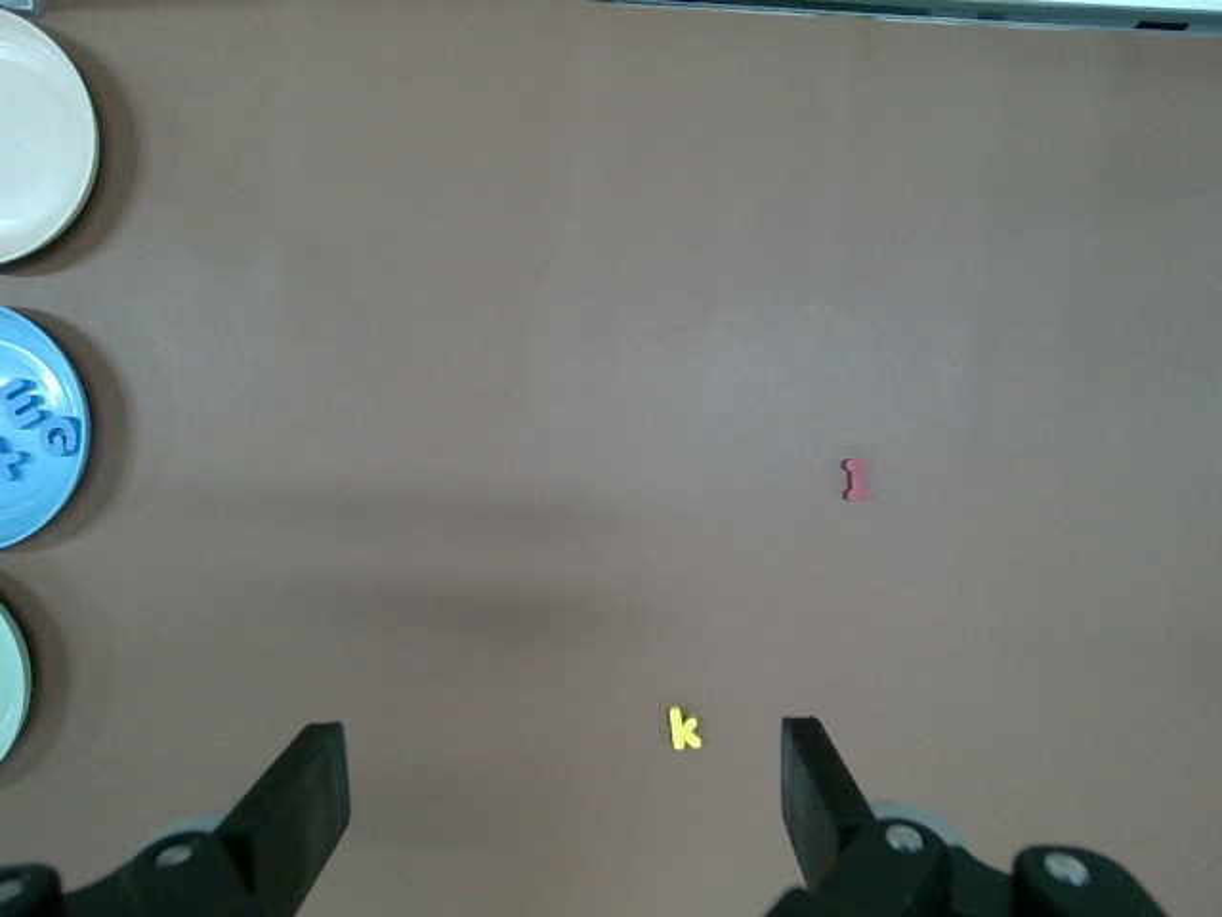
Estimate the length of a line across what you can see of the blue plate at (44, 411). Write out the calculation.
Real size ≈ 15.0 cm
Edge pixels: (44, 333), (44, 524)
Size in the image = 524 − 333 = 191 px
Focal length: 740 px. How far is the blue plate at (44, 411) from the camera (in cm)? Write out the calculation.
Depth = focal length × real size ÷ size in the image = 740 × 15.0 ÷ 191 = 58.1 cm
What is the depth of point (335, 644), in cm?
59.1
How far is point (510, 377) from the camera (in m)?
0.58
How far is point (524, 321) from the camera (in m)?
0.58
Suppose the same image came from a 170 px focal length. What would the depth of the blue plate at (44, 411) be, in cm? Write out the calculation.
Depth = focal length × real size ÷ size in the image = 170 × 15.0 ÷ 191 = 13.4 cm
